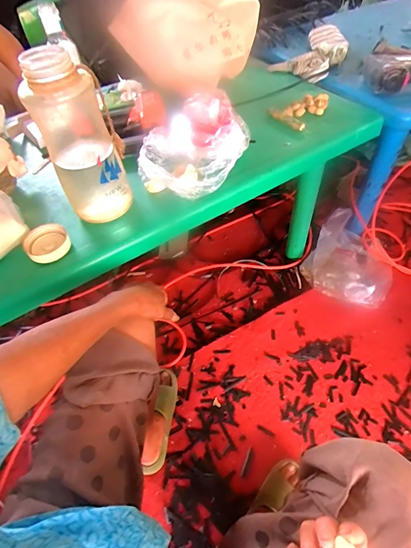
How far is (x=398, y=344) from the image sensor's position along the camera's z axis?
90.9 cm

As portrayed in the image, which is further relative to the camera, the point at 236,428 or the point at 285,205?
the point at 285,205

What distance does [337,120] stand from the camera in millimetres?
718

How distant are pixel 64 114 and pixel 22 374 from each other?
1.101 ft

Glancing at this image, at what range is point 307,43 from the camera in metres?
0.949

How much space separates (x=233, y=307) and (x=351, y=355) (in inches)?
14.08

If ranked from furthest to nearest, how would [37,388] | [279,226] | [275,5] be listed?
[275,5]
[279,226]
[37,388]

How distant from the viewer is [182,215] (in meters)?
0.572

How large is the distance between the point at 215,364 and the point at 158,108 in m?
0.649

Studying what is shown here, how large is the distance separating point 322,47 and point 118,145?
0.652 metres

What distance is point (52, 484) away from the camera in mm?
385

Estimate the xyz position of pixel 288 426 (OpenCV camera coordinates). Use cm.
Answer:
(20.6, 37.6, 80.5)

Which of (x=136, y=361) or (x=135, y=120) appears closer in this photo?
(x=136, y=361)

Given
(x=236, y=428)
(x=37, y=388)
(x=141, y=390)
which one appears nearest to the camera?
(x=37, y=388)

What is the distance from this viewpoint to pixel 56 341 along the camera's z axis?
35.1 centimetres

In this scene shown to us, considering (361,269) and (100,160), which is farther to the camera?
(361,269)

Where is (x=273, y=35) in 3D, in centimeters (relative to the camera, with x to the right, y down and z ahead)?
(19.7, -69.2, 95.4)

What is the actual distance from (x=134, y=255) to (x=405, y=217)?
41.47 inches

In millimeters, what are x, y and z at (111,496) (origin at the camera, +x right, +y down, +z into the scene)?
(-124, 292, 429)

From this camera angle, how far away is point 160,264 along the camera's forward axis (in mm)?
1138

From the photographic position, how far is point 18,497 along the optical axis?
39.4 cm

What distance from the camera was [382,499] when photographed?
1.114 feet

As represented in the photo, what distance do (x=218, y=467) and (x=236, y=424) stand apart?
0.344ft
